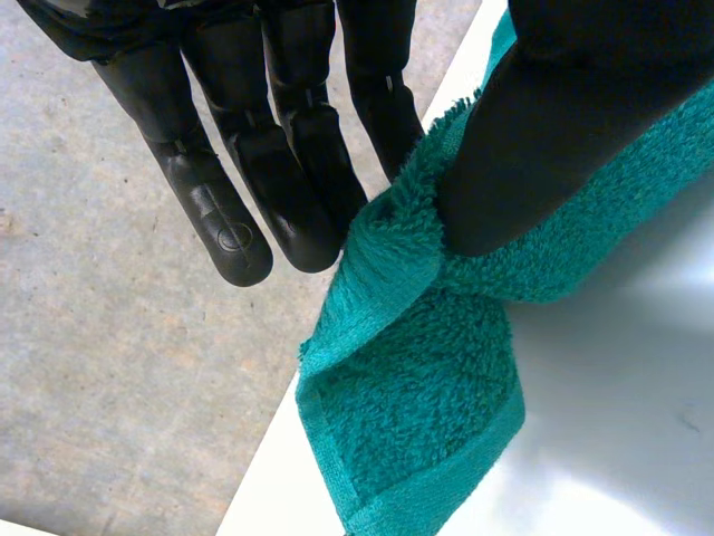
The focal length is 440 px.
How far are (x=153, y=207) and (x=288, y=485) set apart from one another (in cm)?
38.3

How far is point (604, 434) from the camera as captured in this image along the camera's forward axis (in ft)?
0.545

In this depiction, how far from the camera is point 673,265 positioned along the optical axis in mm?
175

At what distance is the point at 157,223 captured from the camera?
1.883ft

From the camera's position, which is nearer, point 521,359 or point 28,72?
point 521,359

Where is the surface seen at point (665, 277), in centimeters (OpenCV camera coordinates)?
(12.4, 0.2, 17.5)

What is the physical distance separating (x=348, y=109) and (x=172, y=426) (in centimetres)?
50.9

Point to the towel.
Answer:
[424, 424]

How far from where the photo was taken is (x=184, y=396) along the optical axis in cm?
59.0

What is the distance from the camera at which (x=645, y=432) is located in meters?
0.153

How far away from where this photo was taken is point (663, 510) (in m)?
0.138

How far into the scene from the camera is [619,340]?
0.589 ft

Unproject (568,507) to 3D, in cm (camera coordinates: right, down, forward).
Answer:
(8.0, 9.0, 16.6)

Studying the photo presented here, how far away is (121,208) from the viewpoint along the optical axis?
56.1 centimetres

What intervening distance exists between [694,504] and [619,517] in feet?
0.081

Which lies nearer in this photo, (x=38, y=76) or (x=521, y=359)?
(x=521, y=359)

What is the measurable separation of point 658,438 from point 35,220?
64.2 centimetres
